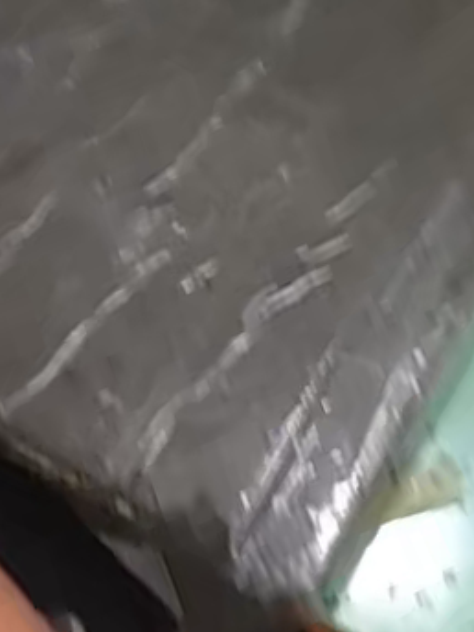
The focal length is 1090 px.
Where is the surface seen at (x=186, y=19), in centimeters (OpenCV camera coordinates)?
(-2.0, -11.7, 42.5)

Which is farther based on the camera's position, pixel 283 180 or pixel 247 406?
pixel 283 180

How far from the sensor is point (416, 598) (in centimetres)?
37.7

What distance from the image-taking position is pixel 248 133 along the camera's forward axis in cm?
40.0

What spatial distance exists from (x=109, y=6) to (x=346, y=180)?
12.7 cm

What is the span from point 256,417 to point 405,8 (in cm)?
17.7

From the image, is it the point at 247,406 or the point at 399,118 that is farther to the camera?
the point at 399,118

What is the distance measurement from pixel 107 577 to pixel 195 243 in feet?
0.62

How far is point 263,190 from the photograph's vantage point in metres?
0.39

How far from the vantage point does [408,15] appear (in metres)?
0.42

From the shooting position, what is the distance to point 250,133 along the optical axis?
0.40 m

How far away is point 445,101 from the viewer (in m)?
0.40

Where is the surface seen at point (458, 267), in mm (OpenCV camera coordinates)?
(76, -17, 375)

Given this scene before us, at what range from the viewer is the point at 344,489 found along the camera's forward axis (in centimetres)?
34.5

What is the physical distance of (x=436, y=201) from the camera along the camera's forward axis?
386mm

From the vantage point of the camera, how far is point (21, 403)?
0.36 meters

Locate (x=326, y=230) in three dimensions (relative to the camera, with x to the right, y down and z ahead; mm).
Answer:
(31, -30, 384)

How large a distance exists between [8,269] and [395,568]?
0.17 m

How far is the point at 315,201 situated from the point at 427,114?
56 millimetres
